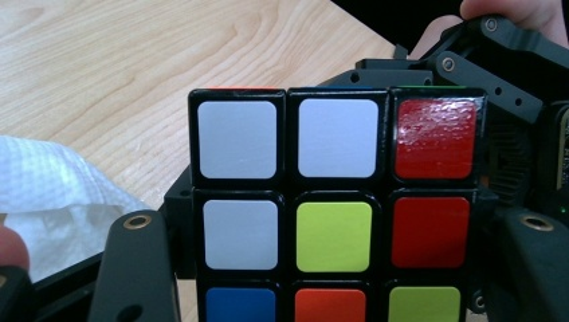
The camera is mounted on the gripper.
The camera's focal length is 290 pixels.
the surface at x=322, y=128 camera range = 6.5 centimeters.
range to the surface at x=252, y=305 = 7.4 centimeters.
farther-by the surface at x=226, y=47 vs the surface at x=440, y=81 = 18.2 centimeters.
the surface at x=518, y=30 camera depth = 10.5 centimeters.
